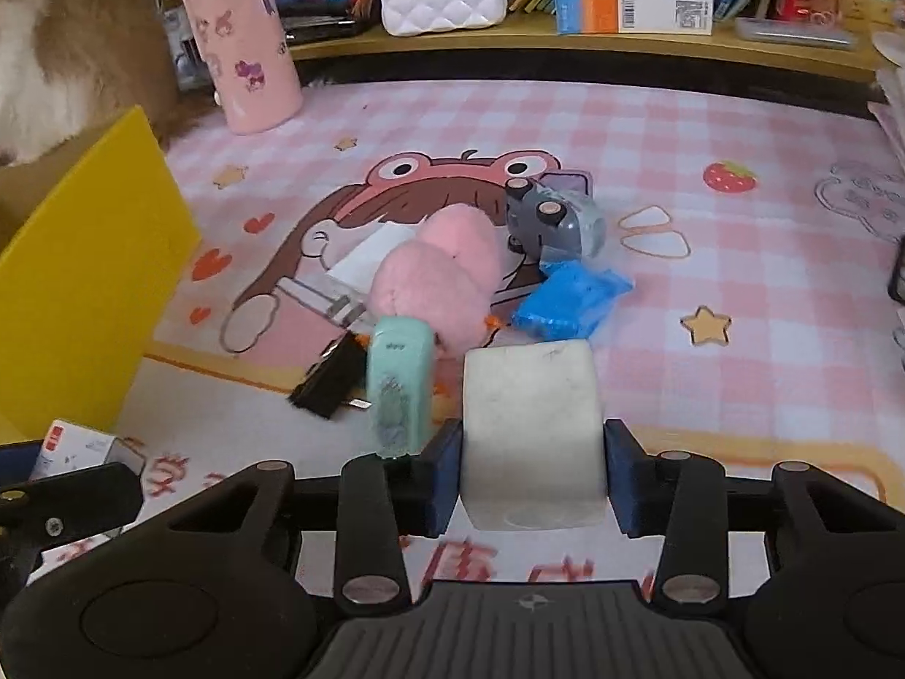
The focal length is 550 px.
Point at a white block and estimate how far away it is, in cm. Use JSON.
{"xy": [535, 463], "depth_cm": 12.7}
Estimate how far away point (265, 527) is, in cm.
6.7
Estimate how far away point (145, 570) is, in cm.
5.0
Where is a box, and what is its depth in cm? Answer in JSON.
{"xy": [81, 236], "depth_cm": 22.7}
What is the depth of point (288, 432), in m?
0.236
